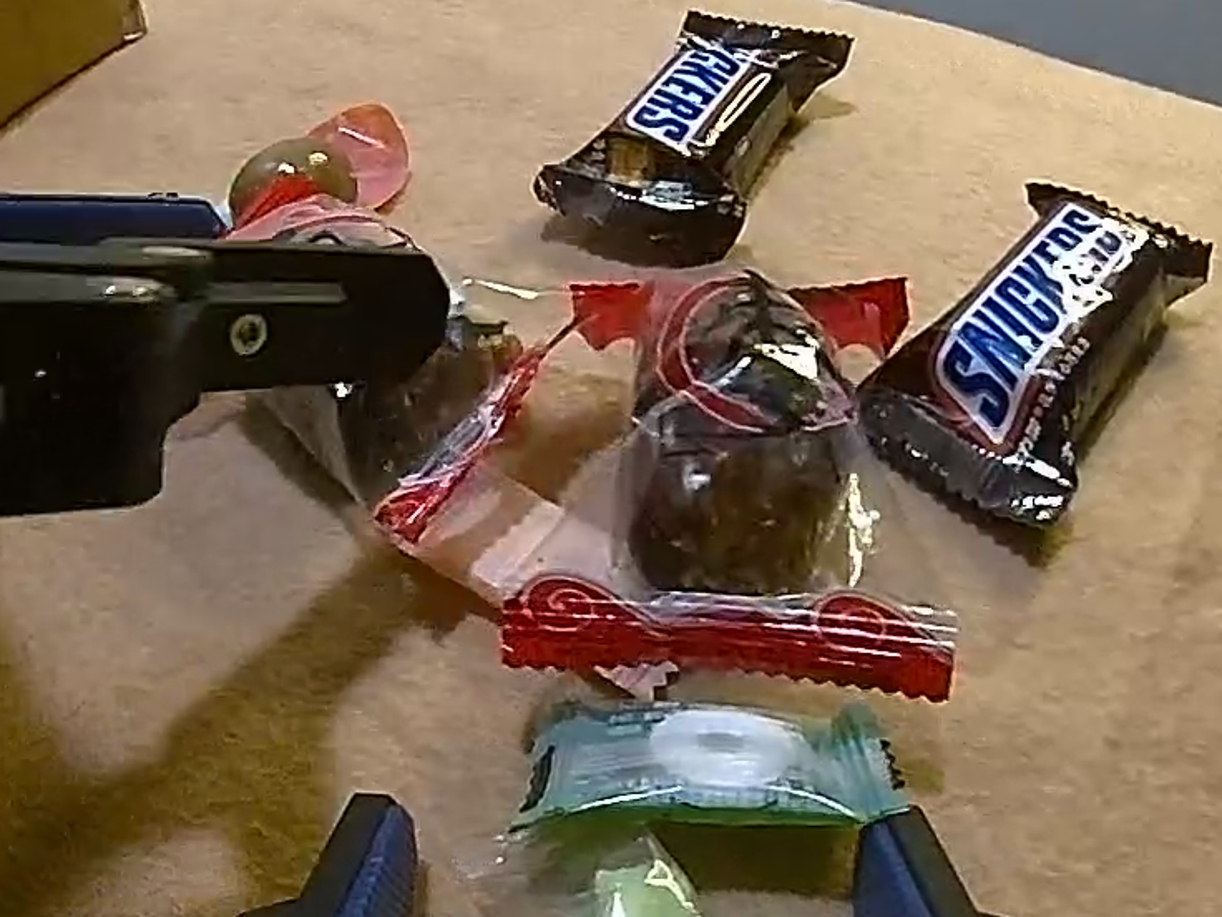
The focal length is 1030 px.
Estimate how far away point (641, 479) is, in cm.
13.5
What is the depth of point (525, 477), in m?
0.155
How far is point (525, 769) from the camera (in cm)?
13.3
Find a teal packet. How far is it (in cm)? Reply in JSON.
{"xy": [714, 763], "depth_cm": 12.2}
